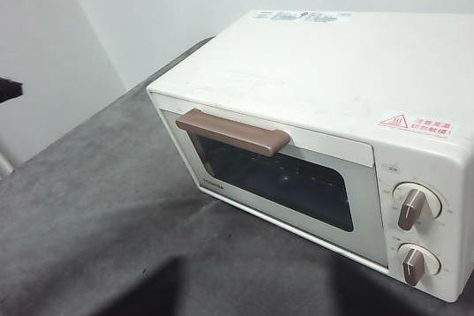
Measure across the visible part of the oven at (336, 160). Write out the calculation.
Actual span ~ 27.5 cm
Edges: (335, 252), (340, 13)
Span in pixels = sqrt((340 - 335)**2 + (252 - 13)**2) = 239 px
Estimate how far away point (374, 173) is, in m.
0.316
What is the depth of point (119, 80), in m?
1.659
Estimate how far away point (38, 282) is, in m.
0.574
